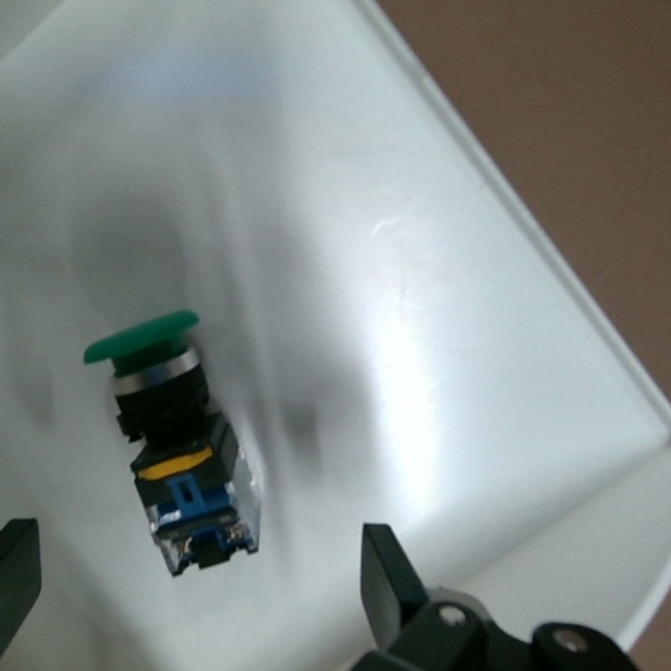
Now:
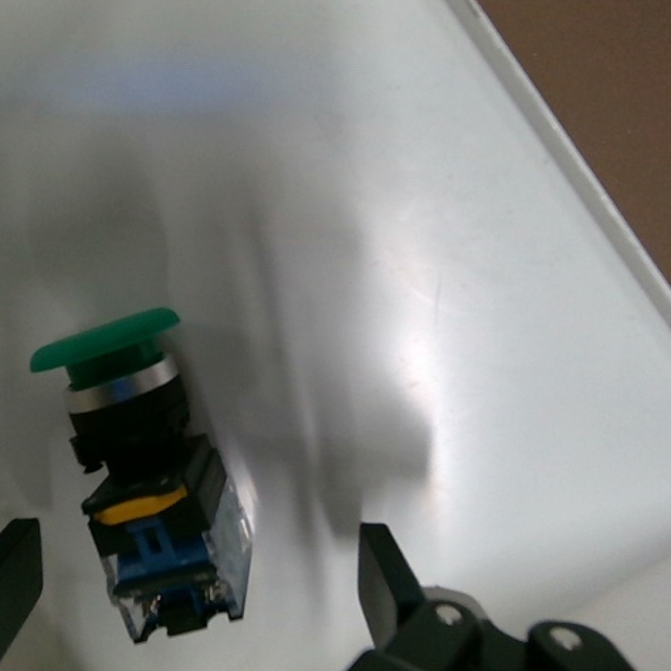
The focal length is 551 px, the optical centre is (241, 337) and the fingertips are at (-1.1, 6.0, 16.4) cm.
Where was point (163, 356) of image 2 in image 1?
[188, 348]
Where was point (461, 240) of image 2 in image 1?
[420, 249]
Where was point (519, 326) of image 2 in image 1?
[468, 317]
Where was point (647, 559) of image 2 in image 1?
[574, 501]
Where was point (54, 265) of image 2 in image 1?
[93, 278]
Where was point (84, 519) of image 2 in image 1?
[131, 477]
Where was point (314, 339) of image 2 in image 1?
[305, 332]
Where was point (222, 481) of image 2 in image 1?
[235, 448]
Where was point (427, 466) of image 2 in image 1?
[399, 431]
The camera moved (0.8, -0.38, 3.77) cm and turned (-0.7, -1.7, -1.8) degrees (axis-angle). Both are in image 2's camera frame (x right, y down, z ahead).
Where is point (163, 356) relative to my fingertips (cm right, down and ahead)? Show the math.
In image 1: (188, 348)
Lens distortion: small
Without the rotation = (188, 348) rotated by (0.7, 1.7, 1.8) degrees = (204, 340)
Shift in x = 204 - 163 = 41 px
Pixels from centre = 204 - 241 = -37 px
Depth = (focal length * move right - pixels from centre * move ahead) / shift = (551 * 0.8 - (-37) * 3.77) / 41 = (440.8 - (-139.49)) / 41 = 580.29 / 41 = 14.2 cm
Right of the camera = (x - centre x) * depth / focal length = (163 - 241) * 14.2 / 551 = -2.0 cm
Down from the camera = (y - centre y) * depth / focal length = (356 - 337) * 14.2 / 551 = 0.5 cm
From the fingertips = (right, down, depth) - fingertips = (-2.0, 0.5, 14.2) - (-1.1, 6.0, 16.4) = (-0.9, -5.5, -2.2) cm
Is that point where the fingertips would close? no
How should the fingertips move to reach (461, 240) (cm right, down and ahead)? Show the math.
In image 1: (420, 249)
Lens distortion: small
Without the rotation = (420, 249) rotated by (0.7, 1.7, 1.8) degrees = (441, 247)
Shift in x = 441 - 461 = -20 px
Pixels from centre = 441 - 241 = 200 px
Depth = (focal length * move right - pixels from centre * move ahead) / shift = (551 * 0.8 - 200 * 3.77) / (-20) = (440.8 - 754) / (-20) = -313.2 / (-20) = 15.7 cm
Right of the camera = (x - centre x) * depth / focal length = (461 - 241) * 15.7 / 551 = 6.3 cm
Down from the camera = (y - centre y) * depth / focal length = (240 - 337) * 15.7 / 551 = -2.8 cm
From the fingertips = (right, down, depth) - fingertips = (6.3, -2.8, 15.7) - (-1.1, 6.0, 16.4) = (7.4, -8.8, -0.7) cm
Is that point where the fingertips would close? no
